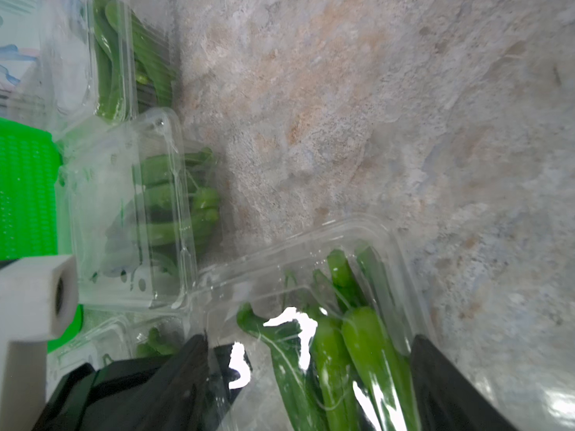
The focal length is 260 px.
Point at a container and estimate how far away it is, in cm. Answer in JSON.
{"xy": [133, 185], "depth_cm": 17.3}
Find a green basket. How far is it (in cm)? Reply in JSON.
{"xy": [8, 159], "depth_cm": 35.4}
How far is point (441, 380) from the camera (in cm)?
7.3
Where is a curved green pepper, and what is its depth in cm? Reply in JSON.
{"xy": [382, 367], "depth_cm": 12.6}
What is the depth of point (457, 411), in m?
0.07
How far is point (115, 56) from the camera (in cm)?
21.1
